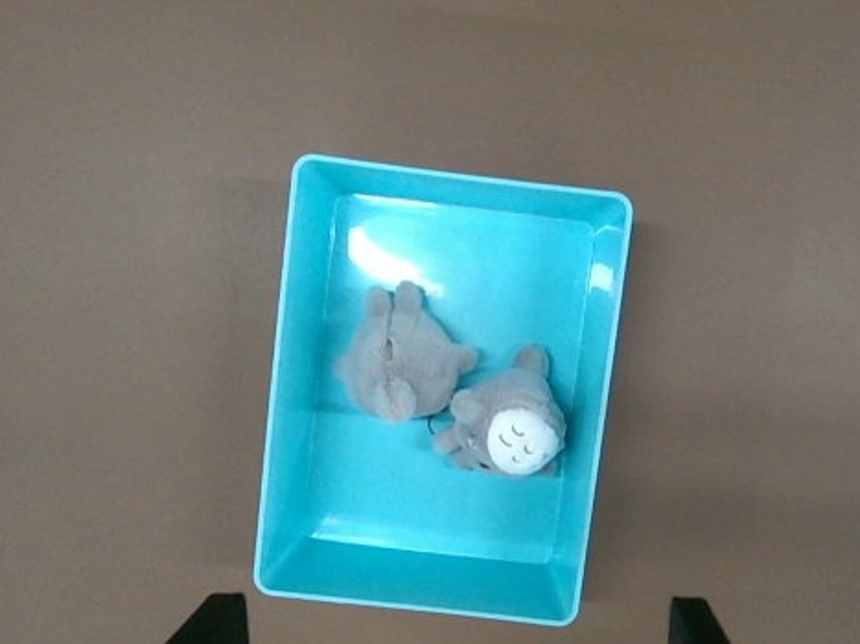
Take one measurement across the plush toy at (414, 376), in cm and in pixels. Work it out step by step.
Actual size ≈ 9.1 cm
Edge pixels: (365, 321), (442, 408)
Size in pixels = √((442 − 365)² + (408 − 321)²) = 116 px
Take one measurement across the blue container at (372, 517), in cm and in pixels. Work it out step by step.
Actual size ≈ 24.6 cm
Edge pixels: (273, 373), (604, 411)
Size in pixels = √((604 − 273)² + (411 − 373)²) = 333 px
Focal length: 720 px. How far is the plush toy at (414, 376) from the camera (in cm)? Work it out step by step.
Distance = focal length × actual size ÷ size in pixels = 720 × 9.1 ÷ 116 = 56.5 cm
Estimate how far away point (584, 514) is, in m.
0.531
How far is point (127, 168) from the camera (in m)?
0.591
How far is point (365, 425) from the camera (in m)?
0.617
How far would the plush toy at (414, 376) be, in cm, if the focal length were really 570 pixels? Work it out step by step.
Distance = focal length × actual size ÷ size in pixels = 570 × 9.1 ÷ 116 = 44.7 cm
